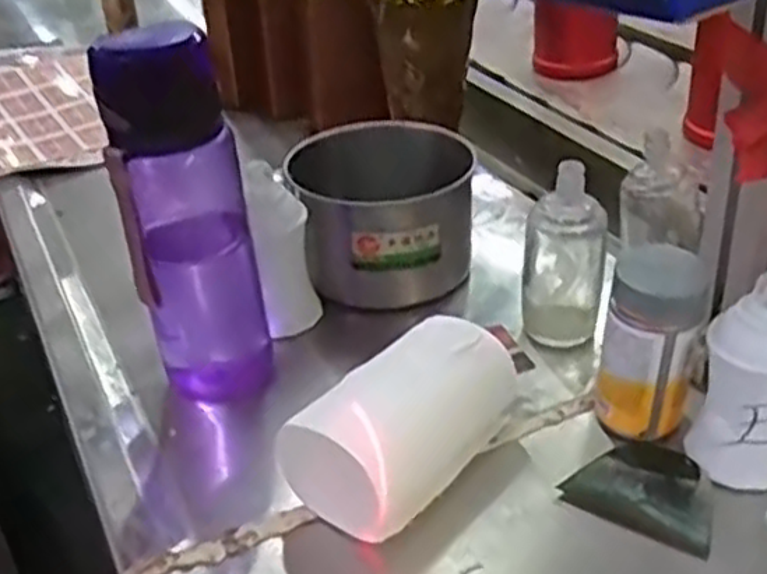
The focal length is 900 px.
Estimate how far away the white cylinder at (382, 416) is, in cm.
51.3
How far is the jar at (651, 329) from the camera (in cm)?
51.6
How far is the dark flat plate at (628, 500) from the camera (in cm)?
49.7
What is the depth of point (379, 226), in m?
0.623
